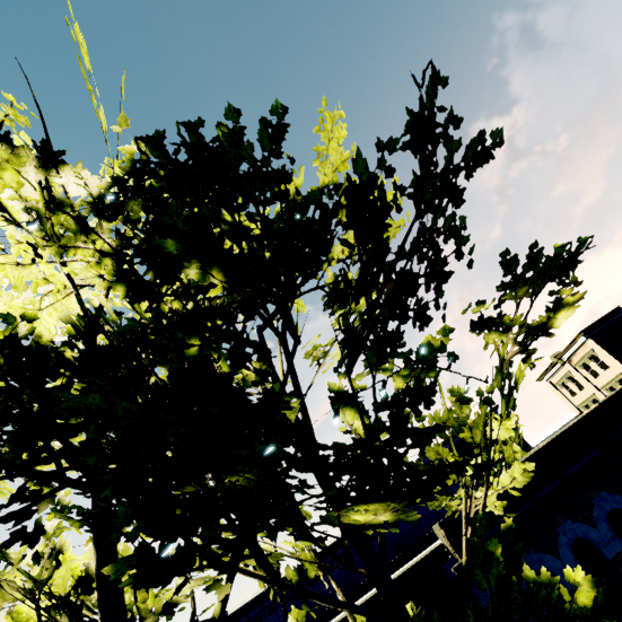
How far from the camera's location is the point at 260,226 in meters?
5.97

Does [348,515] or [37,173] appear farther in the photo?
[37,173]

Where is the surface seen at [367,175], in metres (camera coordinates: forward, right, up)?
(2.41, 0.39, 0.94)

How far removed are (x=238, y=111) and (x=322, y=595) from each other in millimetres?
4918

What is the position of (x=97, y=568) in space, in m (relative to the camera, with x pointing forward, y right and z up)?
(3.56, -1.96, -2.36)

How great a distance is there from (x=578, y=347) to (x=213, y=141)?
4354 centimetres

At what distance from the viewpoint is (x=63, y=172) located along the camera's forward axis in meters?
3.90

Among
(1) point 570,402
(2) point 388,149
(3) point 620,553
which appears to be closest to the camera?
(2) point 388,149

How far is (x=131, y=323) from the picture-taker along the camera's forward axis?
209cm

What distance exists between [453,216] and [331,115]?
2738mm

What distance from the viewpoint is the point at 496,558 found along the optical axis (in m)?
3.32

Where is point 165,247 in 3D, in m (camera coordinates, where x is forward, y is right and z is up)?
(2.99, -1.19, 0.53)

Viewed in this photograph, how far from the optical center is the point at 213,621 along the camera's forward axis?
318 centimetres

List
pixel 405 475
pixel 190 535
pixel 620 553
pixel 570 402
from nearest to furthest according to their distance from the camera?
pixel 405 475 → pixel 190 535 → pixel 620 553 → pixel 570 402

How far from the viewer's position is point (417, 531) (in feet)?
57.2

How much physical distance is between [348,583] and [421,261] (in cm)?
1857

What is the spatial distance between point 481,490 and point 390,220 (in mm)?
4981

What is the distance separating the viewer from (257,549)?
11.9 ft

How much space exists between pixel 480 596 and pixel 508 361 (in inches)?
193

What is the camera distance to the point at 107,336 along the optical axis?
3205 millimetres

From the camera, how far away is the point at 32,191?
3896 millimetres

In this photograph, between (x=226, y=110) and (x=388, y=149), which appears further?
(x=226, y=110)

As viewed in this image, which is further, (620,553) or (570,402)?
(570,402)
